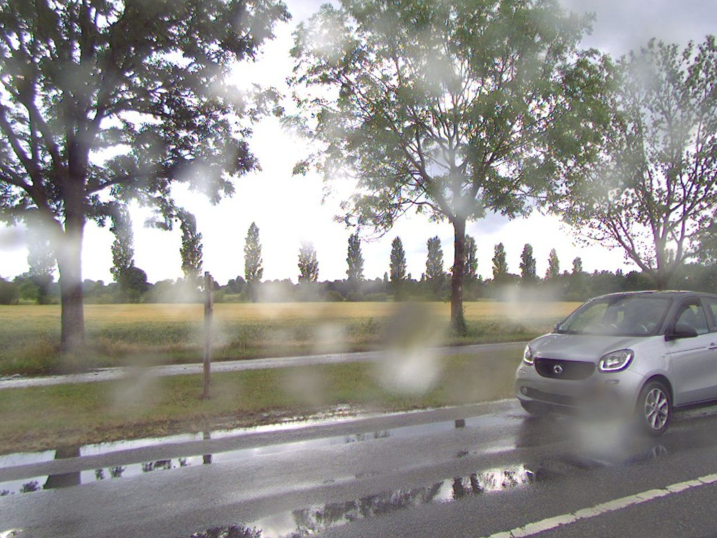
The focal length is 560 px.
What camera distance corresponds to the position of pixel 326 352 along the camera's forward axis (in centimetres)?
1453

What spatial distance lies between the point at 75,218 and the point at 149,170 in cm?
219

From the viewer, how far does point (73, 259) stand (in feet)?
43.7

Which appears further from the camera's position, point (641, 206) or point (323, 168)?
point (641, 206)

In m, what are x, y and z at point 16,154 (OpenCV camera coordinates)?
(-7.92, -2.54, 12.51)

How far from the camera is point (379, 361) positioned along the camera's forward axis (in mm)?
12181

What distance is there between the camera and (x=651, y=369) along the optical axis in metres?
6.39

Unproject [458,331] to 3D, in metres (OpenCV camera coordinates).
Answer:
(3.63, 2.23, 20.79)

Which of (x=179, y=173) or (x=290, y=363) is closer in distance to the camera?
(x=290, y=363)

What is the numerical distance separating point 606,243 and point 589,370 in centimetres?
2753

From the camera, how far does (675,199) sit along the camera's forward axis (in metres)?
29.7

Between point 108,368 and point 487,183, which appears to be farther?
point 487,183

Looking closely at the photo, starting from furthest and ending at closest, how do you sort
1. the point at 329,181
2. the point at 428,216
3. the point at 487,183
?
the point at 428,216, the point at 329,181, the point at 487,183

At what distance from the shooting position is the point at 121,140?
1573 cm

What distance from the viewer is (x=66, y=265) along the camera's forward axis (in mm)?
13194

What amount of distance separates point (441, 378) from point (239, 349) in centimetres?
660

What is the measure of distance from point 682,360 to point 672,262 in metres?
27.2

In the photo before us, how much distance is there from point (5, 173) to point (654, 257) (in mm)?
29892

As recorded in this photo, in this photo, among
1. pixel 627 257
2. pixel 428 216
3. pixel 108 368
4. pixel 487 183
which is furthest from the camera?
pixel 627 257

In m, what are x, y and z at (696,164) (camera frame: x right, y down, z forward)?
(15.57, -4.63, 26.86)

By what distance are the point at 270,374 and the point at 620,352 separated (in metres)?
5.96

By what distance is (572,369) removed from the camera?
7031 millimetres

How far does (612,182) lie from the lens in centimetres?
2751
